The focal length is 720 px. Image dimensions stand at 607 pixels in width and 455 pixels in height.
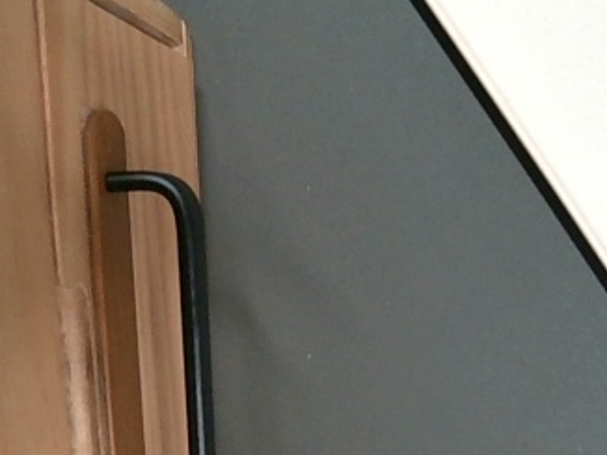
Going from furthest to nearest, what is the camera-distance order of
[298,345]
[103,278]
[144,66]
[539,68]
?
[298,345] > [539,68] > [144,66] > [103,278]

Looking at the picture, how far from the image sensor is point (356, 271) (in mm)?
374

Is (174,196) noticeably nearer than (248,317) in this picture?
Yes

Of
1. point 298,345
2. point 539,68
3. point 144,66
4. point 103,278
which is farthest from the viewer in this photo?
point 298,345

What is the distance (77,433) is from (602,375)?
0.860ft

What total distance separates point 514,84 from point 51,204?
236 millimetres

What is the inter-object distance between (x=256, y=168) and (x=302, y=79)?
1.97 inches

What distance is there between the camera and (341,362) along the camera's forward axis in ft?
1.240

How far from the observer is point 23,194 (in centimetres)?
19.7

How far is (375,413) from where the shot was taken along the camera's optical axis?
37.7 centimetres

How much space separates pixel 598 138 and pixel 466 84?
0.067 meters

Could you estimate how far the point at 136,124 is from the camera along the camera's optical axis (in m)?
0.285

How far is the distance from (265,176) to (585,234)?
0.160 metres

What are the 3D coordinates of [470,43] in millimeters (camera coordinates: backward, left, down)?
(-359, -78, -86)

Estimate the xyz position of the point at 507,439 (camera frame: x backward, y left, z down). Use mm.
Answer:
(-369, -105, 110)

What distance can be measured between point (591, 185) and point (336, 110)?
127mm

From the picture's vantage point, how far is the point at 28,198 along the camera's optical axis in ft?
0.655

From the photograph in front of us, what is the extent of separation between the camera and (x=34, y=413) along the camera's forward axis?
0.193m

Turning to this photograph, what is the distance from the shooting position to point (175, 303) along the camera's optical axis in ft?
1.030

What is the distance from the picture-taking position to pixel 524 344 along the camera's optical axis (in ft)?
1.198

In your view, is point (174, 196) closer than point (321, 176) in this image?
Yes

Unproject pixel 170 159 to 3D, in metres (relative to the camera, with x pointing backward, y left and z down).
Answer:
(-0.324, 0.060, -0.030)

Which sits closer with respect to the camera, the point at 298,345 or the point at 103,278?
the point at 103,278
